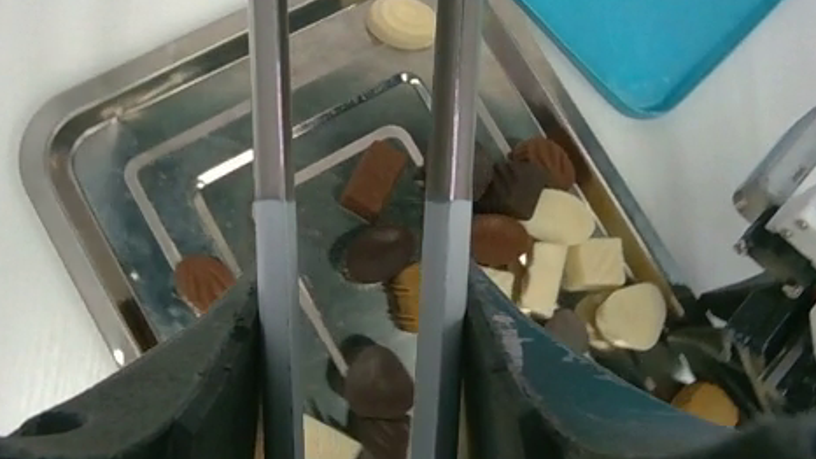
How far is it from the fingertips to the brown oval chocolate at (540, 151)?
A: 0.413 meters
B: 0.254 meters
B

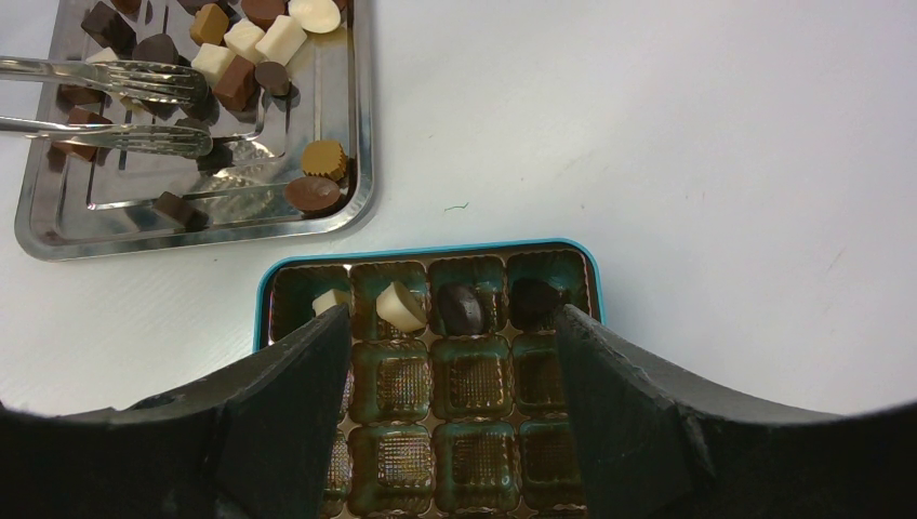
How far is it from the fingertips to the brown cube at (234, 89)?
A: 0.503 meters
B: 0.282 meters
B

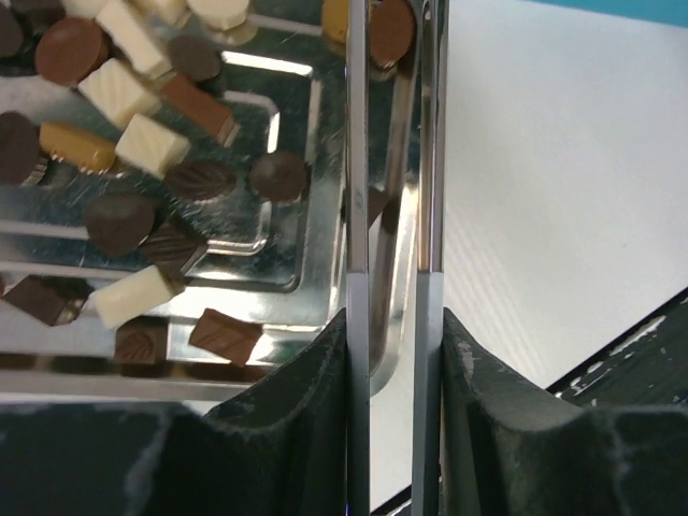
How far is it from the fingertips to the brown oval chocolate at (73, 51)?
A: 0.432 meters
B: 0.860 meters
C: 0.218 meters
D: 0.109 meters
C

